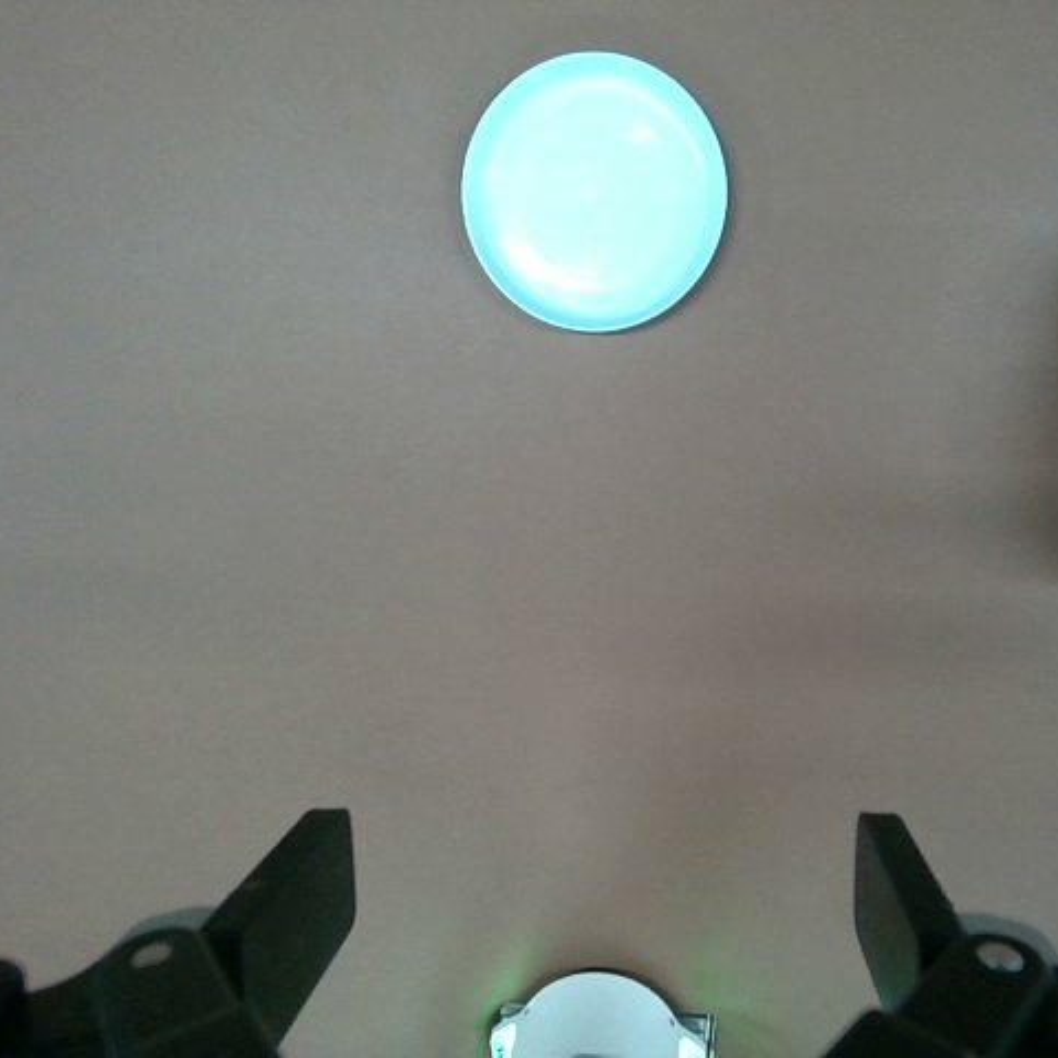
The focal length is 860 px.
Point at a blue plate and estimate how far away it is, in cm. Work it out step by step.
Pixel: (594, 164)
Edges: (595, 54), (595, 331)
Size in the image = 331 − 54 = 277 px
Real size ≈ 18.6 cm
Depth = focal length × real size / size in the image = 860 × 18.6 / 277 = 57.7 cm
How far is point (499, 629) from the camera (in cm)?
67.7
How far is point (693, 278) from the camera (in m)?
0.603
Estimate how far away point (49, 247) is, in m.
0.630
